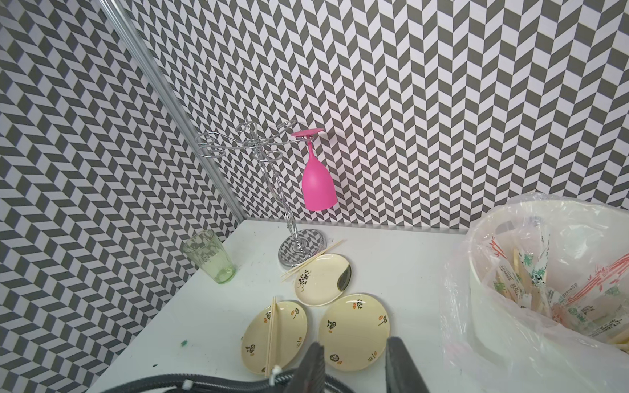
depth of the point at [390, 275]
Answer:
55.7 centimetres.
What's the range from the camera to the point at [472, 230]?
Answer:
29.0 centimetres.
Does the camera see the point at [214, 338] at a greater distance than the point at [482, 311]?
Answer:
Yes.
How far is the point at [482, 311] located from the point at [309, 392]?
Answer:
22.2 centimetres.
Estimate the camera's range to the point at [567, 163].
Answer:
39.2 centimetres.
